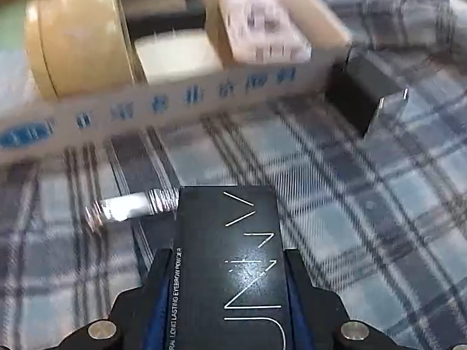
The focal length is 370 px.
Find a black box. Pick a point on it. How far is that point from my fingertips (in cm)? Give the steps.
Where the fingertips would meet: pixel (226, 260), depth ~ 13.1 cm
Black box: pixel (229, 330), depth ~ 9.0 cm
Ahead = object depth - fingertip depth = 9.0 - 13.1 = -4.1 cm
Right of the fingertips ~ 0.1 cm
Down from the fingertips ~ 0.9 cm
Total distance = sqrt(ahead**2 + right**2 + down**2) = sqrt((-4.1)**2 + 0.1**2 + 0.9**2) = 4.2 cm
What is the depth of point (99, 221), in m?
0.17
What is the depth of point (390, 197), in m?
0.19
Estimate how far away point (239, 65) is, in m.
0.18
